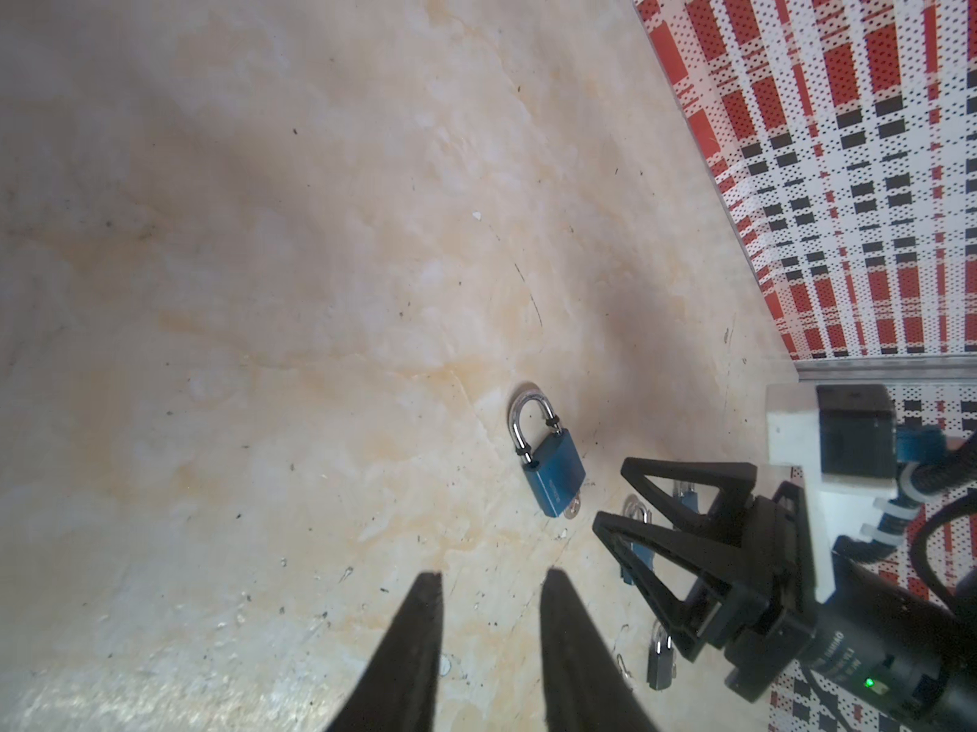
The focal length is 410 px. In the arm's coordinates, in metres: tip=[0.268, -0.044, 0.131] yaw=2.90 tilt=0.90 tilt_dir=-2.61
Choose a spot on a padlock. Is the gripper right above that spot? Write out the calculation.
Padlock: pixel (552, 477)
Going straight down, the gripper lands at: (301, 510)
Error right in the picture ≈ 0.158 m
Error up in the picture ≈ 0.000 m
Picture right, in the arm's axes = (cos(yaw), sin(yaw)) = (cos(2.90), sin(2.90)) = (-0.971, 0.239)
Picture up, in the arm's axes = (-sin(yaw), cos(yaw)) = (-0.239, -0.971)
Move = error right * picture right + error up * picture up = 0.158 * (-0.971, 0.239) + 0.000 * (-0.239, -0.971) = (-0.153, 0.038) m
Target = tip + move = (0.268, -0.044) + (-0.153, 0.038) = (0.115, -0.006) m
Length of the move = sqrt((-0.153)^2 + 0.038^2) = 0.158 m
Lined up (within 0.02 m)? 0.158 >= 0.02, so no
